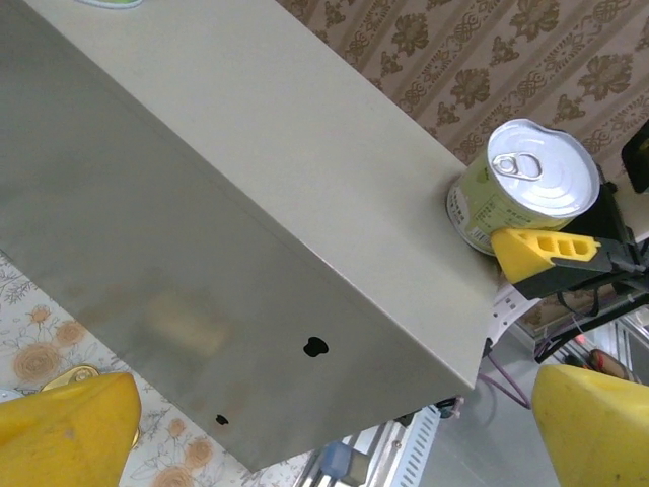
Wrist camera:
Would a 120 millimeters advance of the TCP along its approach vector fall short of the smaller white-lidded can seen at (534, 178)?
yes
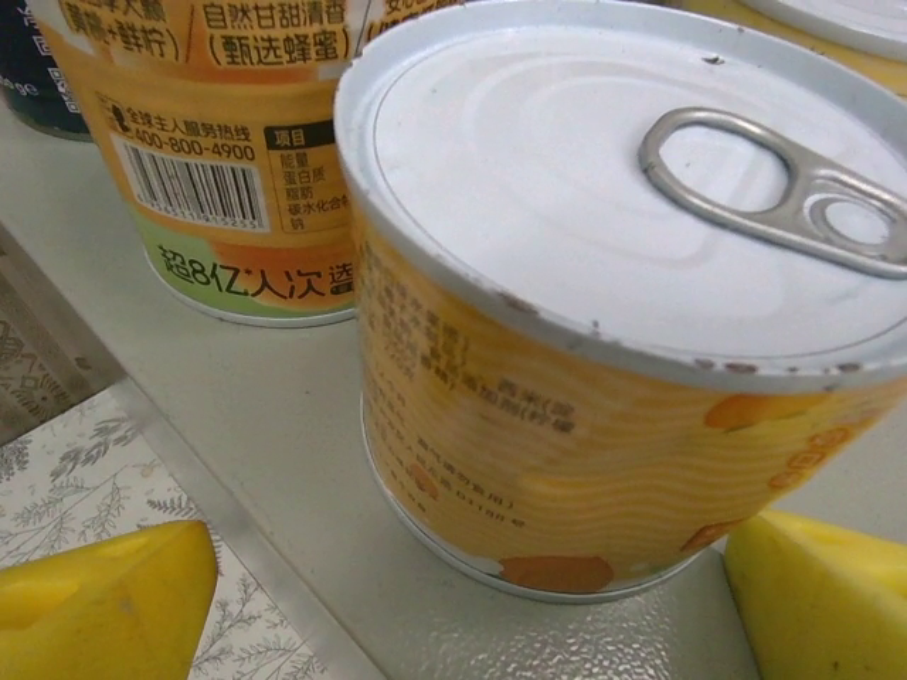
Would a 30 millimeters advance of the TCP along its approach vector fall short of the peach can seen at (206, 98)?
no
